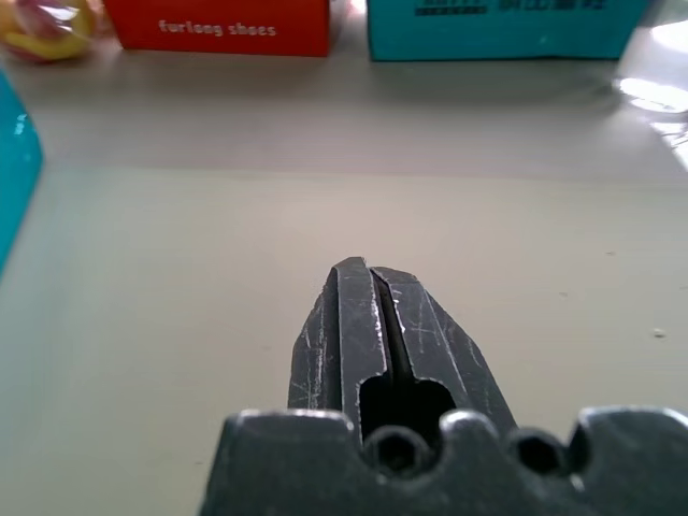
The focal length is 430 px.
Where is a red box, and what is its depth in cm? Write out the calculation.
Position in the image: (220, 24)
Endpoints: (115, 28), (328, 28)
Span in the image = 328 - 115 = 213 px
True span ≈ 13.8 cm
Depth = focal length × true span / span in the image = 430 × 13.8 / 213 = 27.9 cm
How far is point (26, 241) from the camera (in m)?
0.17
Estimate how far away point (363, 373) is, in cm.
6.2
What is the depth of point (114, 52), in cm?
29.0
